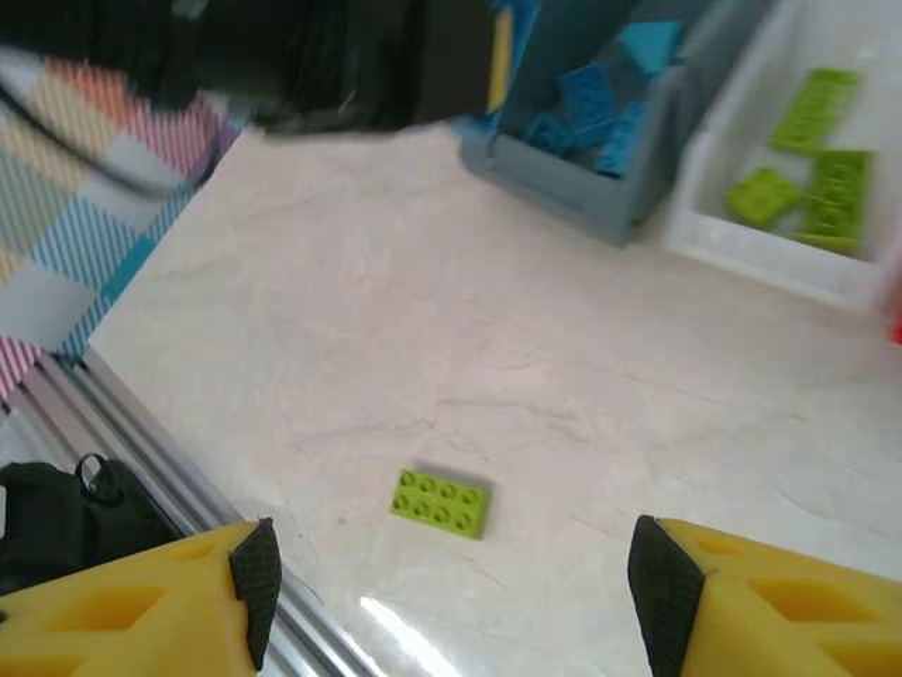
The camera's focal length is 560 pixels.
[request] From the viewpoint of someone looking back toward the camera, is the white bin at (832, 34) on their right or left?
(A) right
(B) left
[reply] (B) left
[request] After rotating the image a quarter turn to the left, would the small blue brick at (587, 92) sit above or below the green brick at (427, 499)?
(A) below
(B) above
[reply] (B) above
[request] Which way, left or right in the image, would the green brick at (427, 499) be shoved if the small blue brick at (587, 92) were pushed straight into it?
(A) right
(B) left
[reply] (B) left
